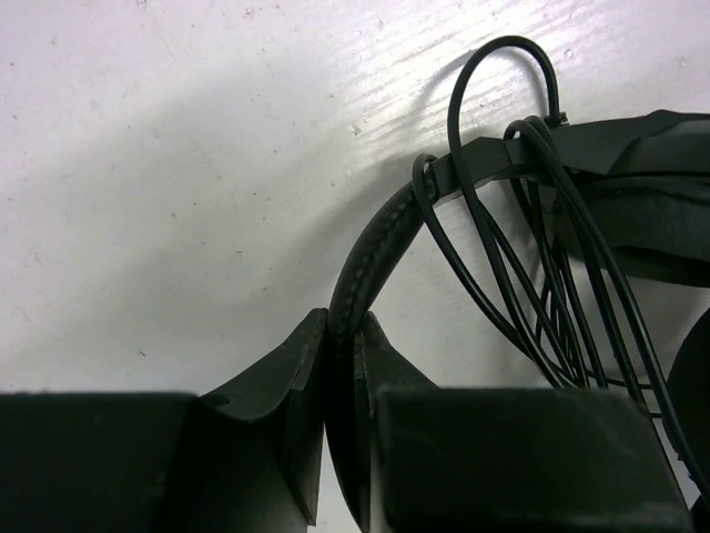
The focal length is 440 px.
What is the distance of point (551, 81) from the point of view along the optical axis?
153 mm

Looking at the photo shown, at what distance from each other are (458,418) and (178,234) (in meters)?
0.154

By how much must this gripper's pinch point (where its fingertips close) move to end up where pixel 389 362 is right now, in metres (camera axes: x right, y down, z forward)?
(0.013, 0.005, -0.054)

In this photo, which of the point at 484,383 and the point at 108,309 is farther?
the point at 484,383

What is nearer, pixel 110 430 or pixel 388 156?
pixel 110 430

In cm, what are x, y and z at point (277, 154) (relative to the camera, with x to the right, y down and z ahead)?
(-2.9, -4.1, 15.8)

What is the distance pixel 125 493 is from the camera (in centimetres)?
2.9

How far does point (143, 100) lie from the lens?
0.150 metres

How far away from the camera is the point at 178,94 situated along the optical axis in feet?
0.492

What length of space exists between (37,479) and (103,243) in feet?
0.507

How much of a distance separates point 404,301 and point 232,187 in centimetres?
8.1

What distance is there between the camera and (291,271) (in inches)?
6.74

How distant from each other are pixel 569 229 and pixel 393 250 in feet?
0.208

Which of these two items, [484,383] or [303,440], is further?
[484,383]

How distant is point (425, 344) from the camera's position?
0.184 m

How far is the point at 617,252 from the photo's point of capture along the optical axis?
14.1 centimetres

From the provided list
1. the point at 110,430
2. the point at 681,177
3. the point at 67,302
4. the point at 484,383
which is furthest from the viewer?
the point at 484,383

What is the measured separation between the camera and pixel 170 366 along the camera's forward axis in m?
0.179

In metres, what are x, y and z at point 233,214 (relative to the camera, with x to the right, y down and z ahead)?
(-0.047, -0.020, 0.163)

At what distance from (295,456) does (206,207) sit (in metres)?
0.111

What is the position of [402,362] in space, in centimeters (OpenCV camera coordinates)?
(1.0, 2.1, 9.6)

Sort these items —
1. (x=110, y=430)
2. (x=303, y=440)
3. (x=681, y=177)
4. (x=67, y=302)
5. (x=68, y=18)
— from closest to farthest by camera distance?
(x=110, y=430) → (x=303, y=440) → (x=681, y=177) → (x=68, y=18) → (x=67, y=302)

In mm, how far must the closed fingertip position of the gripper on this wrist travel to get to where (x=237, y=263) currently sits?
48

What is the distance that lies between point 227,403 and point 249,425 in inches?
1.06

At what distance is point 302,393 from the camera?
0.276 feet

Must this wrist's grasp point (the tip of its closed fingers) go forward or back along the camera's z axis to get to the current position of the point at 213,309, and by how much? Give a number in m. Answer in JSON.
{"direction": "forward", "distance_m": 0.024}

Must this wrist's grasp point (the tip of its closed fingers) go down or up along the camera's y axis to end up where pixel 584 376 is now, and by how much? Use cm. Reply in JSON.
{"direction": "down", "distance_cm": 2.6}
